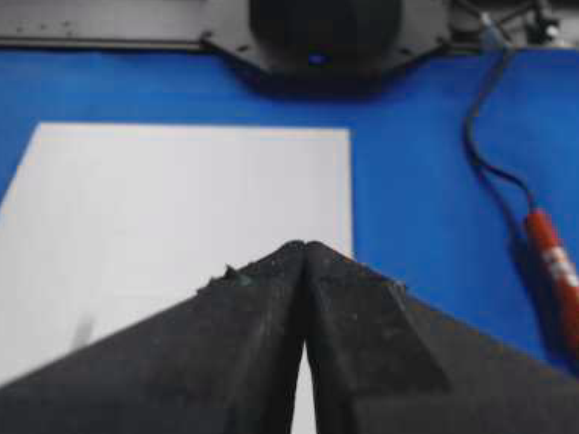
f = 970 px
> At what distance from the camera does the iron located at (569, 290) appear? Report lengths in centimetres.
52.2 centimetres
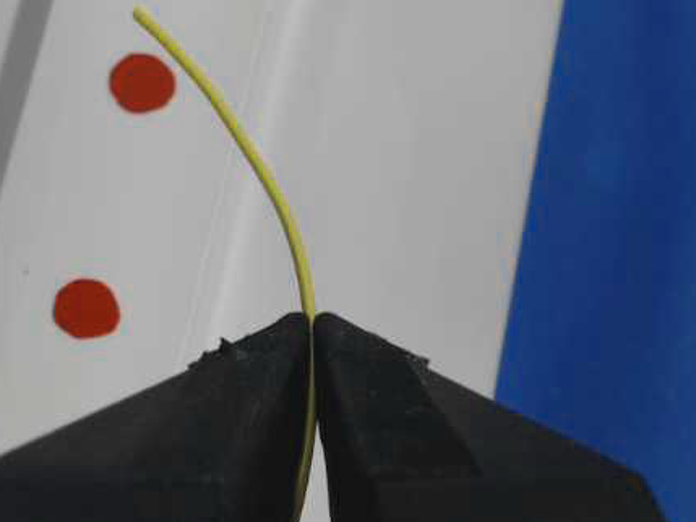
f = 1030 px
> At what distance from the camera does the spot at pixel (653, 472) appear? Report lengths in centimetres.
30.0 centimetres
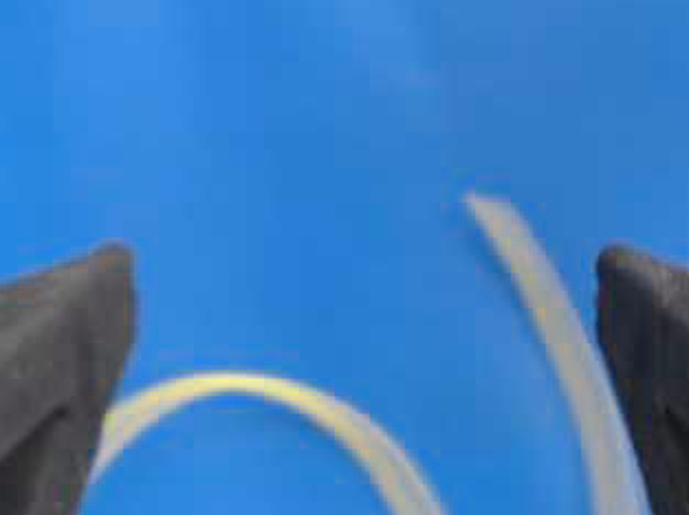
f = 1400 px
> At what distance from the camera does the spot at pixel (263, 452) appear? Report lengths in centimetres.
29.3 centimetres
